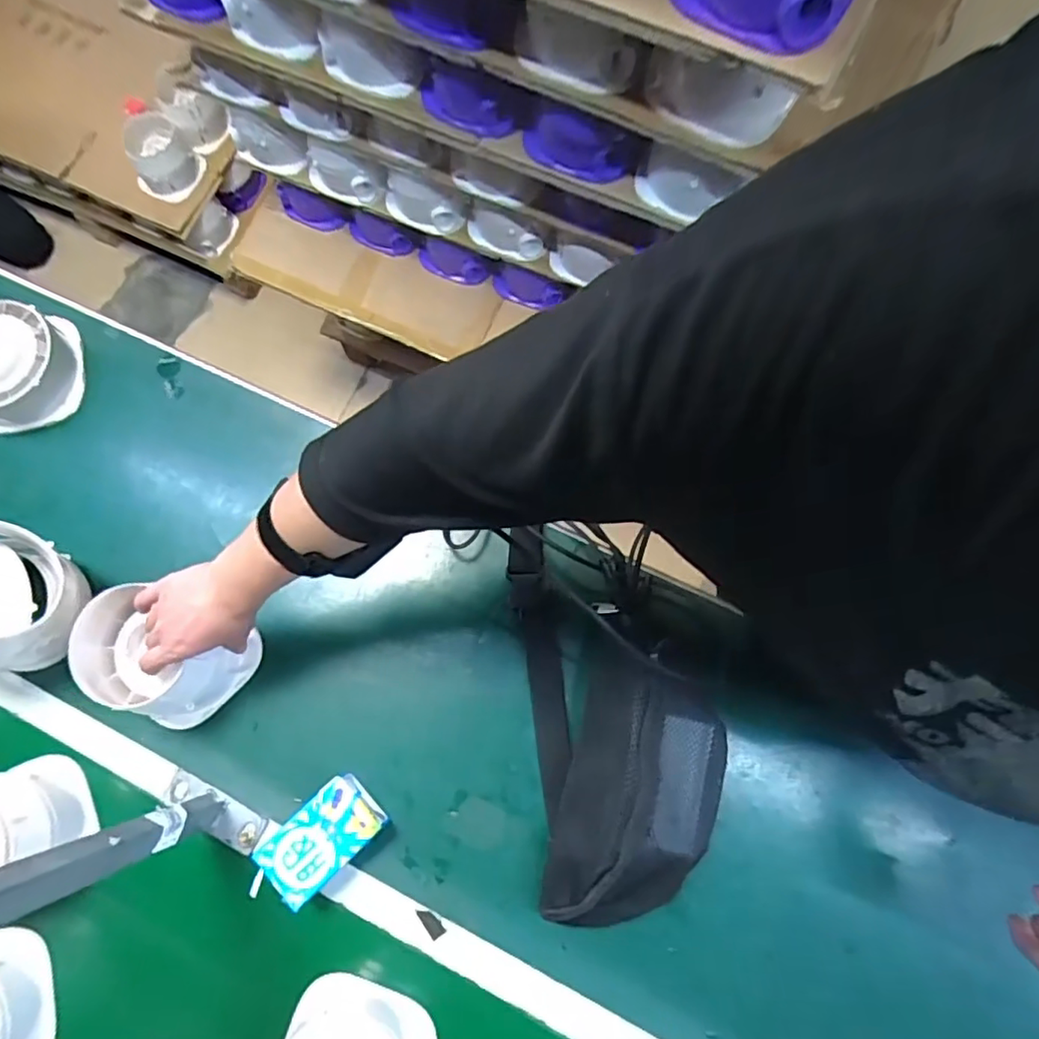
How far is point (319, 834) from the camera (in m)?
0.549
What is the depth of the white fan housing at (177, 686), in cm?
58.2
